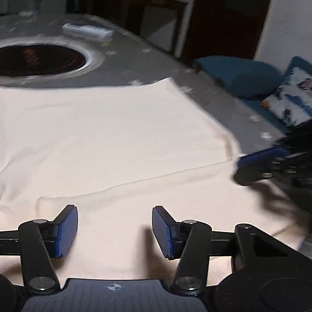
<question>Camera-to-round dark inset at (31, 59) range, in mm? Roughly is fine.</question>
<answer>about 435 millimetres</answer>
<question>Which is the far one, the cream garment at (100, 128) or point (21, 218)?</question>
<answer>the cream garment at (100, 128)</answer>
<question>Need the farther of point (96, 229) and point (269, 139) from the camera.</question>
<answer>point (269, 139)</answer>
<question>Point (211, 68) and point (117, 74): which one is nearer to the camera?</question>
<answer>point (117, 74)</answer>
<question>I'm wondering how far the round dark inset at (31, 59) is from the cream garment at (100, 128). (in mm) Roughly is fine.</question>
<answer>about 295 millimetres</answer>
